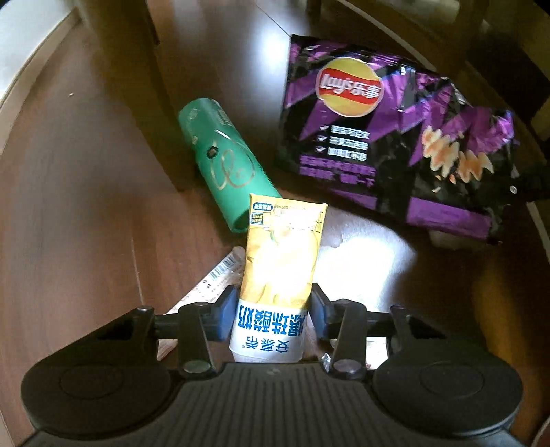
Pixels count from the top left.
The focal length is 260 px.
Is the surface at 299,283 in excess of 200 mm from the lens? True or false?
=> False.
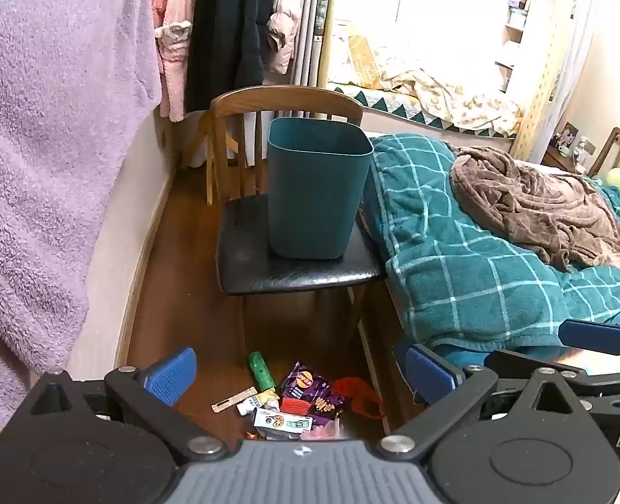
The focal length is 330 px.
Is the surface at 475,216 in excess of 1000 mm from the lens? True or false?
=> False.
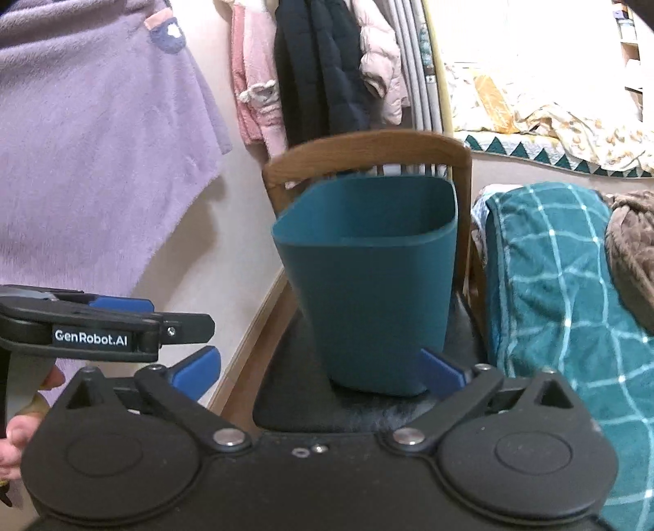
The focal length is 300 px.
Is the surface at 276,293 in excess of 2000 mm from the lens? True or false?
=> False.
